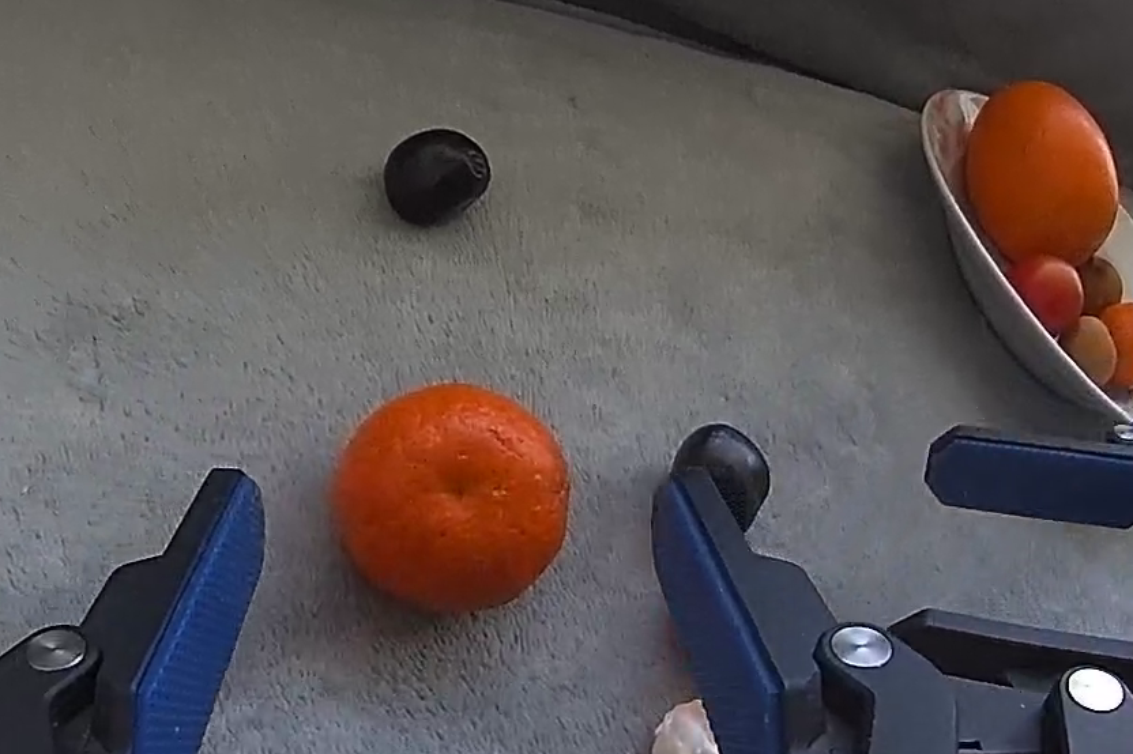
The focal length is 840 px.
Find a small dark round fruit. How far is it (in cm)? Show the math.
Position in the image: (433, 172)
Opposite edges: (387, 199), (483, 151)
Span in pixels = √((483 − 387)² + (199 − 151)²) = 107 px
Real span ≈ 2.5 cm
Depth = focal length × real span / span in pixels = 840 × 2.5 / 107 = 19.6 cm
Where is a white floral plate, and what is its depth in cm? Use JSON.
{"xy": [948, 116], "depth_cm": 29.7}
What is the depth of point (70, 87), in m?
0.194
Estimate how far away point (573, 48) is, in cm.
27.7
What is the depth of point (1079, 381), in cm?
20.8
